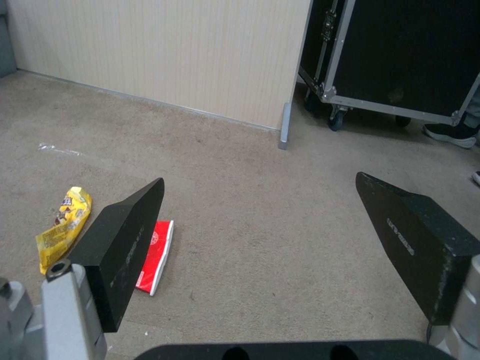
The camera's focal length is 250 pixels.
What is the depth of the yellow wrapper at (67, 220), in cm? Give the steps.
Physical span ≈ 18.9 cm
Opposite edges: (39, 262), (87, 193)
Span in pixels = √((87 - 39)² + (262 - 193)²) = 84 px
Distance = focal length × physical span / span in pixels = 250 × 18.9 / 84 = 56.2 cm
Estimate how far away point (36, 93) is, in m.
0.97
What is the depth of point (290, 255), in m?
0.66
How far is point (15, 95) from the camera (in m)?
0.94
